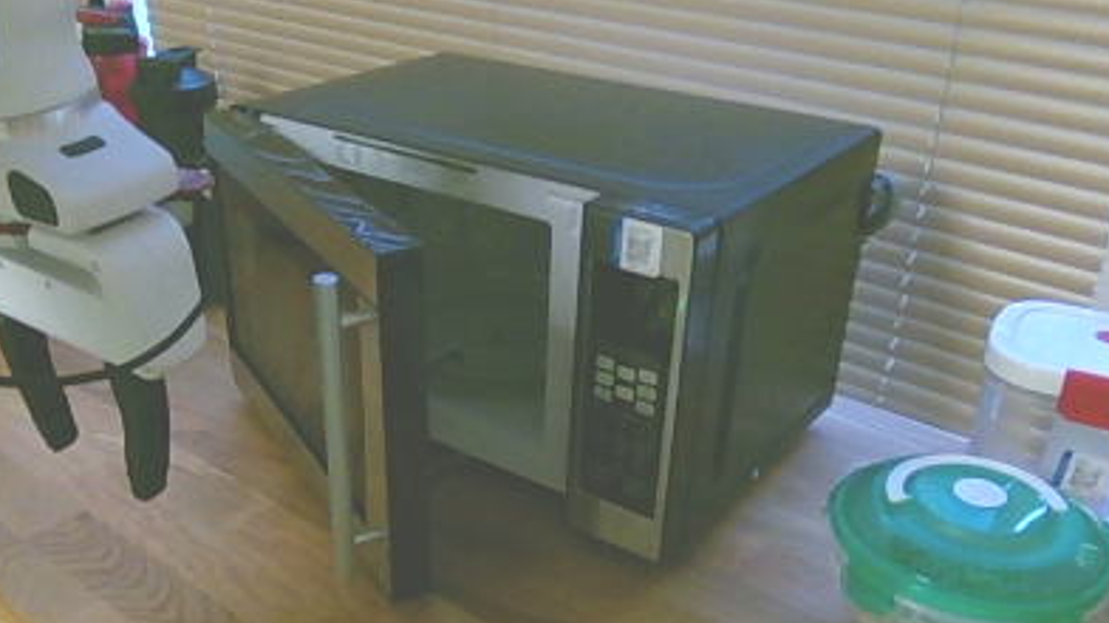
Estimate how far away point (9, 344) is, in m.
0.65
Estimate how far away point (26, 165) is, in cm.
51.1
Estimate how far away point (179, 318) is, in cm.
54.5
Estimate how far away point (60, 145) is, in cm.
52.3
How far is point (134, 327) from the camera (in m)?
0.53
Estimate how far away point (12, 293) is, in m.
0.60
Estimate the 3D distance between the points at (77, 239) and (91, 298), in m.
0.04
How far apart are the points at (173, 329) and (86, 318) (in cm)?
5.2
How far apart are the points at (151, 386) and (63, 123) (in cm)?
14.1
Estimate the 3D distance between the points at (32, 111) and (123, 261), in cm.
8.2
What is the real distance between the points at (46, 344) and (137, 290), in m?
0.16
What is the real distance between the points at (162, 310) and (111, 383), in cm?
7.6
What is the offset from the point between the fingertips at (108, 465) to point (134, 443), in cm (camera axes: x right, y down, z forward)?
3.2, -1.4, -5.9
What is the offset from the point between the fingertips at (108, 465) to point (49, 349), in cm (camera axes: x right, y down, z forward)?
-3.2, -6.8, -0.9
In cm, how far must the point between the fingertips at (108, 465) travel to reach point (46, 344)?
7.9
